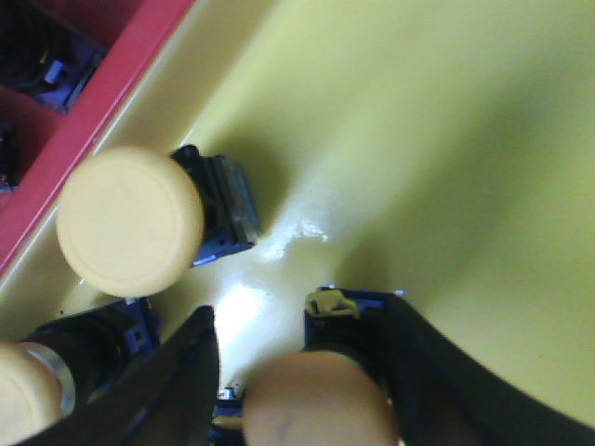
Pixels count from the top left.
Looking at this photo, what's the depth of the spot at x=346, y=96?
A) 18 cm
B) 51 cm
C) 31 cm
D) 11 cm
A)
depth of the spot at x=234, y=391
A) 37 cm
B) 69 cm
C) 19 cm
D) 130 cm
C)
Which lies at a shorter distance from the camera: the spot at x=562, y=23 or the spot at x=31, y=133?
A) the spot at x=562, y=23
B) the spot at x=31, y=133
A)
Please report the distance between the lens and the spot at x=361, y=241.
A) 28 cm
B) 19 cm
B)
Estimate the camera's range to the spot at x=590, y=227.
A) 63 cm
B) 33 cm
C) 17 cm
C)
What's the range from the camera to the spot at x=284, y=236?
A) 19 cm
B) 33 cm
A)
